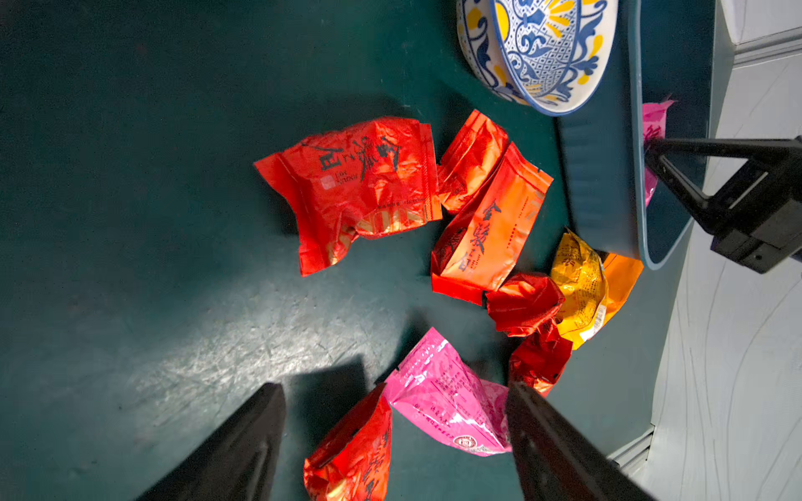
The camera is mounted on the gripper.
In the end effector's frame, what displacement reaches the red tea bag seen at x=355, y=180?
0.020 m left; 0.054 m up; 0.066 m forward.
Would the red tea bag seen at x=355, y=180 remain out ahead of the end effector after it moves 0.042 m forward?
Yes.
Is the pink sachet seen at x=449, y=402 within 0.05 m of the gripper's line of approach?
No.
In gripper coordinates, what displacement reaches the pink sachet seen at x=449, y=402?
0.034 m right; 0.082 m down; 0.058 m forward.
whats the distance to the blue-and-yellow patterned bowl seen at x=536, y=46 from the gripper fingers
0.228 m.
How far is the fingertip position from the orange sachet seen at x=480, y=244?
0.111 m.
